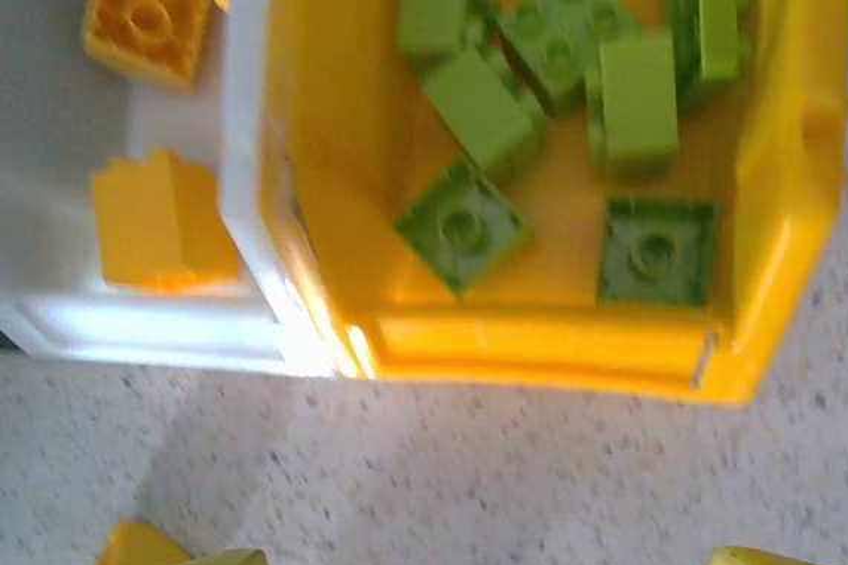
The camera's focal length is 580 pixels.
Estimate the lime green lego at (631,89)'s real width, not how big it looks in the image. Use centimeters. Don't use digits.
Two centimetres
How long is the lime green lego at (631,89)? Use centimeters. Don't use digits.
Four centimetres
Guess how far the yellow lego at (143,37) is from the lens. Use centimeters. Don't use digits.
Twenty centimetres
